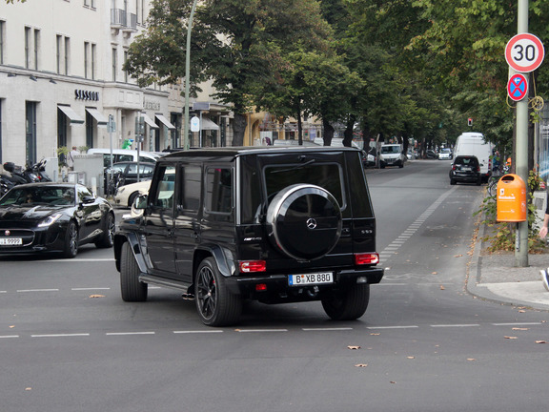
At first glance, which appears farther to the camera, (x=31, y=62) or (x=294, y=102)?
(x=294, y=102)

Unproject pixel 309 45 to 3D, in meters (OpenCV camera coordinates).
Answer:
(1.92, -8.87, 54.86)

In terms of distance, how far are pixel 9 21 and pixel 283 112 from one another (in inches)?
824

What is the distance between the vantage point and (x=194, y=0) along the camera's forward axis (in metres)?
42.5

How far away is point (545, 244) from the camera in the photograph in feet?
56.6

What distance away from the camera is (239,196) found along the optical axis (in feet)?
31.8

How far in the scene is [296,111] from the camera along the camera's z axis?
65205 mm

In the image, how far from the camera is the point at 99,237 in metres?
19.5

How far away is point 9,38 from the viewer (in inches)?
1872

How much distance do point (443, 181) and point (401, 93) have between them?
88.1 feet

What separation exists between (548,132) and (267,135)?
203 ft

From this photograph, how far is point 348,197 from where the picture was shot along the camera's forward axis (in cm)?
1016

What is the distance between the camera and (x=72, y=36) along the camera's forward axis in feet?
178

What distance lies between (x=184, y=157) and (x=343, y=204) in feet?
6.45

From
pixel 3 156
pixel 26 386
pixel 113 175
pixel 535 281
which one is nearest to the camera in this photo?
pixel 26 386

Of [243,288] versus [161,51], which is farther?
[161,51]

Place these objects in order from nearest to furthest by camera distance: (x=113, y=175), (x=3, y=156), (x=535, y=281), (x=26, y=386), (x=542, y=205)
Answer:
(x=26, y=386)
(x=535, y=281)
(x=542, y=205)
(x=113, y=175)
(x=3, y=156)

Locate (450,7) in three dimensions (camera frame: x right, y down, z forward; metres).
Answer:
(3.38, -3.82, 19.13)

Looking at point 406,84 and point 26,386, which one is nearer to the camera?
point 26,386

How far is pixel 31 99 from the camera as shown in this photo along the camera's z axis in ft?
164

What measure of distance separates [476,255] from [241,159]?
8279 millimetres

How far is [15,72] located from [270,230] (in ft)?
135

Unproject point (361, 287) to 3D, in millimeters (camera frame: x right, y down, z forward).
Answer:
(913, 853, 10408)
